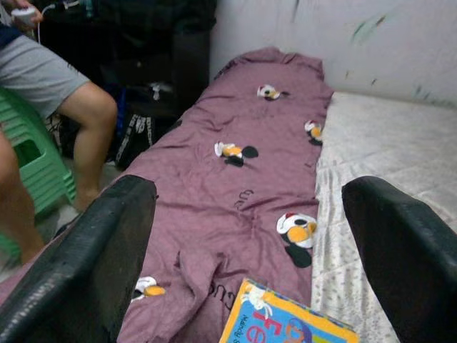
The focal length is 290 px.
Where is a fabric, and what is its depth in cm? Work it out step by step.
Location: (33, 71)
Edges: (21, 97), (53, 53)
Apparent size = √((53 − 21)² + (97 − 53)²) = 54 px
True size ≈ 16.6 cm
Distance = focal length × true size / apparent size = 290 × 16.6 / 54 = 89.1 cm
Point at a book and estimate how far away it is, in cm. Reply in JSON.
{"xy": [264, 316], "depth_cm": 42.2}
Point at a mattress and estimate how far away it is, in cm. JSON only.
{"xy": [398, 142], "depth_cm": 95.8}
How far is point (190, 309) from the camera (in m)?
0.368
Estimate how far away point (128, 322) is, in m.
0.377
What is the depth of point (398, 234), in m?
0.071
